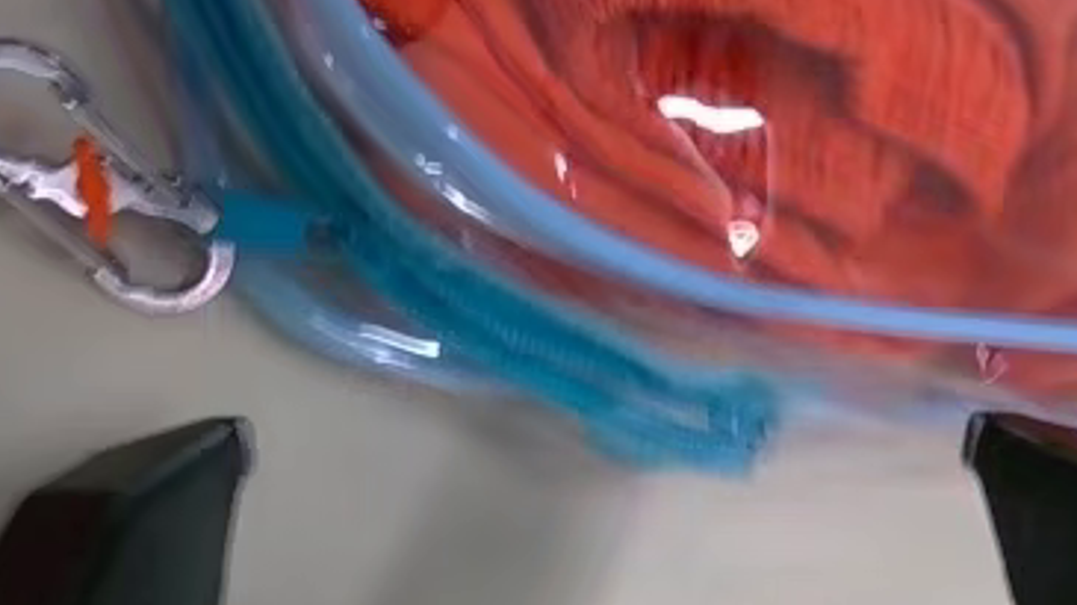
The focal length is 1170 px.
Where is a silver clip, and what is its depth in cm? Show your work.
Location: (54, 193)
Opposite edges: (39, 222), (122, 138)
Size in pixels = sqrt((122 - 39)**2 + (222 - 138)**2) = 118 px
Physical size ~ 1.3 cm
Distance from the camera = focal length * physical size / size in pixels = 1170 * 1.3 / 118 = 12.9 cm
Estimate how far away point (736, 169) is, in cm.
13.8
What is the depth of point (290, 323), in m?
0.135
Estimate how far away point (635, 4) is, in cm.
12.9
